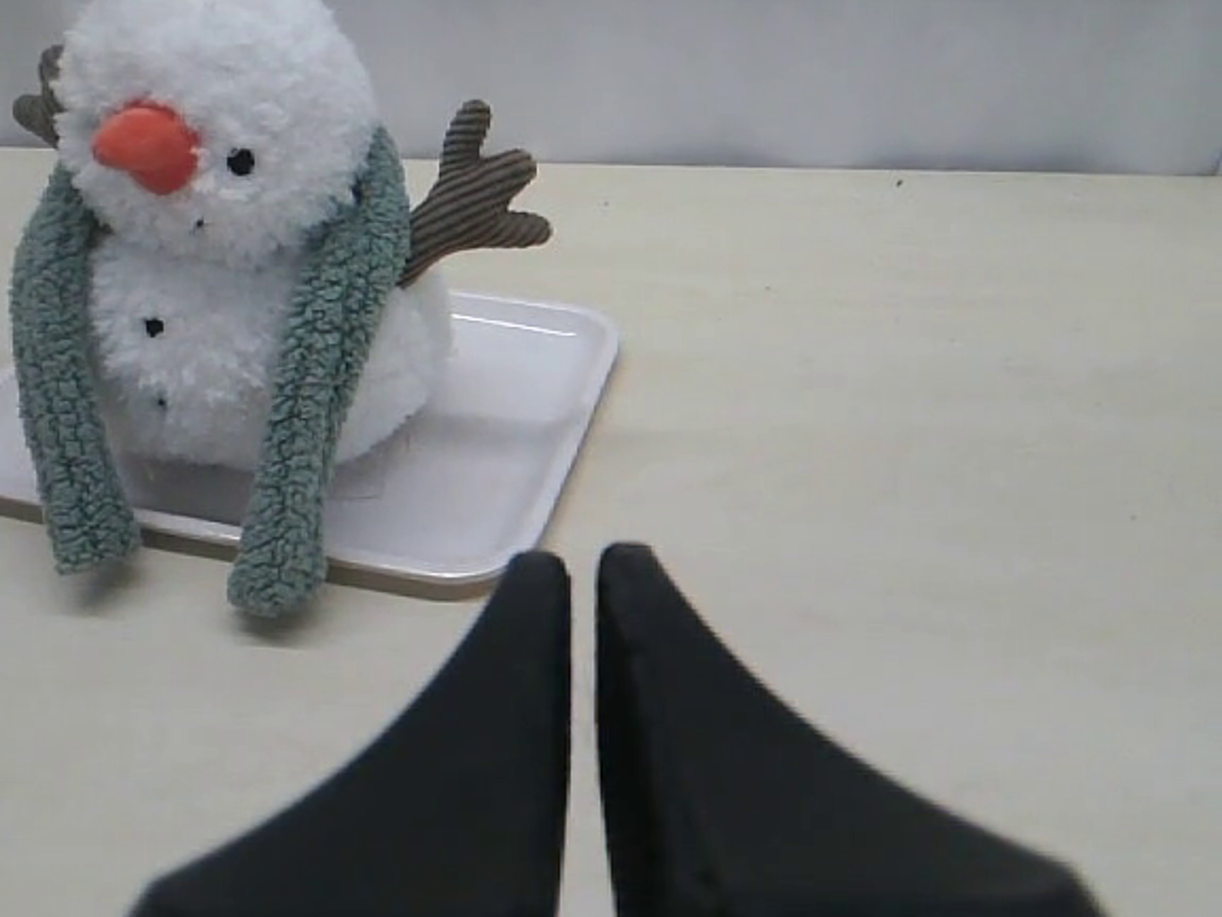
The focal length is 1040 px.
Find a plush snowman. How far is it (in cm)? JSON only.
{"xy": [230, 296], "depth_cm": 36.1}
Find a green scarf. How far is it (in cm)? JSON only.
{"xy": [357, 257], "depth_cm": 35.6}
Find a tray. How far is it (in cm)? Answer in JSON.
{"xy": [431, 512], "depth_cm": 40.8}
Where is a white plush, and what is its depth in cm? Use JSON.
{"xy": [215, 39], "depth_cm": 32.9}
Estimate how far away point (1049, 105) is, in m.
0.656
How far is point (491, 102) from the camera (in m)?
0.687
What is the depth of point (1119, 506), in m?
0.413
